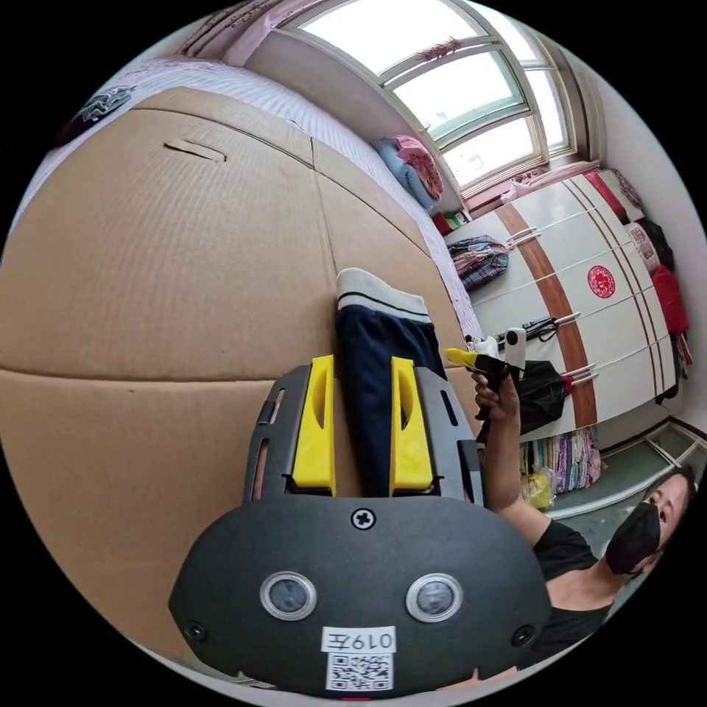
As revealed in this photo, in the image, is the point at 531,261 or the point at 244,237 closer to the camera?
the point at 244,237

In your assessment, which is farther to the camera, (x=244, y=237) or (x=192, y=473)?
(x=244, y=237)

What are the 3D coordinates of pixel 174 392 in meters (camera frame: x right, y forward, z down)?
(-0.183, 0.159, 0.033)

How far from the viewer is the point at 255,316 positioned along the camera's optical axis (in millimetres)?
255

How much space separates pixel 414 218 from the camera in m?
1.257

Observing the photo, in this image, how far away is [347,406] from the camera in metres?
0.322

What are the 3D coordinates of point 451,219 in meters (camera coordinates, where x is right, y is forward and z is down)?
(1.496, 2.635, -2.215)

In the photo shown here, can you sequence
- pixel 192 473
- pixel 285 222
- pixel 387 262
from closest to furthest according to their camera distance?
pixel 192 473 → pixel 285 222 → pixel 387 262

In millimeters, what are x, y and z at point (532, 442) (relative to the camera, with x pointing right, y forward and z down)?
(2235, 1923, 1055)

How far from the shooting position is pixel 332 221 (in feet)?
1.542

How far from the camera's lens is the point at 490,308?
237.5 centimetres

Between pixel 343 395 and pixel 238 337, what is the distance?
0.175 metres

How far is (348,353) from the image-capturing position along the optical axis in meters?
0.310

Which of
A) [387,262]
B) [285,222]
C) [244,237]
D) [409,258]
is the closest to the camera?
[244,237]

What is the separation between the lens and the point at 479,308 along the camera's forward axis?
97.89 inches

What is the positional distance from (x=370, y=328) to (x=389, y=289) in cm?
12.6

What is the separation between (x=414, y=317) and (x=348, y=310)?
0.207 m

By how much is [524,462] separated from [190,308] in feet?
10.858

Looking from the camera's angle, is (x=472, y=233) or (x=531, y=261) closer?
(x=531, y=261)

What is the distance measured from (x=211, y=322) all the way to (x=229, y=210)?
0.219 meters

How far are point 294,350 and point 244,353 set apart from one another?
0.074 meters

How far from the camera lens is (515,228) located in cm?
199.2

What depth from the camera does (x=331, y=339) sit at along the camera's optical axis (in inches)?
13.50
